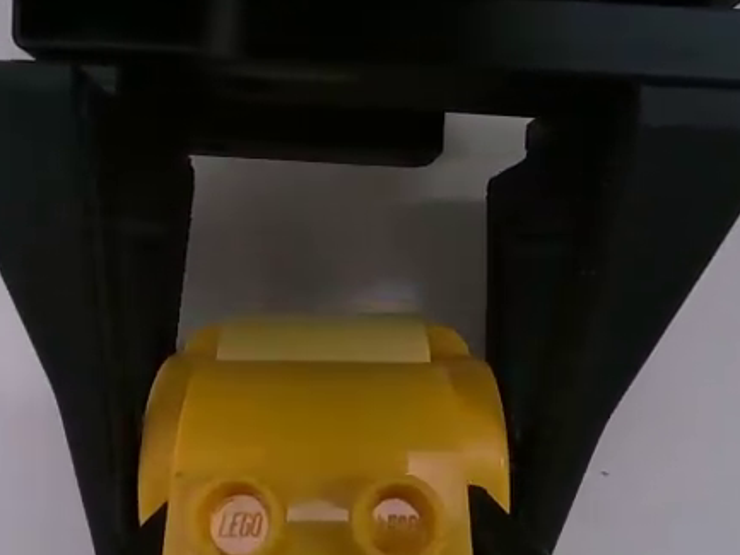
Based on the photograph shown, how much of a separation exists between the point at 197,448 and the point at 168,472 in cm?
1.3

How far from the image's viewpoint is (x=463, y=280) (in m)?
0.15

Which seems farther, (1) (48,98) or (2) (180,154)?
(2) (180,154)

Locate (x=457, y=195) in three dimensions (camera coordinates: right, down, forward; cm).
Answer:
(2.0, -1.9, 15.8)

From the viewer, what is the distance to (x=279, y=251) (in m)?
0.15

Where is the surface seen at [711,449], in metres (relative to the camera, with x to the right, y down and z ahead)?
(0.066, 0.034, 0.134)

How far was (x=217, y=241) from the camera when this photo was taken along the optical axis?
149 mm

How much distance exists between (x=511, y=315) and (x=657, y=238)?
0.131 ft

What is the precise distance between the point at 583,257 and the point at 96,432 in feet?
0.23

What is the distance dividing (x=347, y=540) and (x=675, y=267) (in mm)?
52

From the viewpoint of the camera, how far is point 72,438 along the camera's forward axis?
0.296ft

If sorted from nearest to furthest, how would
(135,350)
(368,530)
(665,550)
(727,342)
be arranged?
(368,530), (135,350), (665,550), (727,342)

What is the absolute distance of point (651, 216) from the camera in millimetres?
83

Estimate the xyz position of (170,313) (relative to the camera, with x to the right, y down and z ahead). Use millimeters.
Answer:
(-35, 6, 113)

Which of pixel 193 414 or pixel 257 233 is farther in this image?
pixel 257 233

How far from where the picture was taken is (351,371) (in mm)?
84

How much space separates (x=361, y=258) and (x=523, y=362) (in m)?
0.05

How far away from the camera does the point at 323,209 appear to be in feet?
0.51

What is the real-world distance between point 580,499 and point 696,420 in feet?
0.10

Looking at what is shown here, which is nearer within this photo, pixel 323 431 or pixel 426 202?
pixel 323 431

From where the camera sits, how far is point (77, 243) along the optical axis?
0.259 feet

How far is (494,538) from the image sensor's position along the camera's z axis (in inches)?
3.02

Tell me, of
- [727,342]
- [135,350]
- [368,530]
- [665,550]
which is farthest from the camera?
[727,342]
